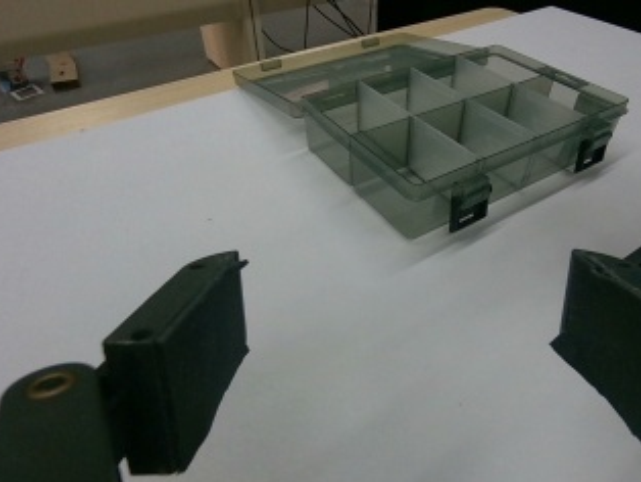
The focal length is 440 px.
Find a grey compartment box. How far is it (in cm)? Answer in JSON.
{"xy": [454, 148], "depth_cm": 26.4}
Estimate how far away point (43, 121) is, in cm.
39.6
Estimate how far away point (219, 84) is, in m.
0.457
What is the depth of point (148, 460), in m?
0.070
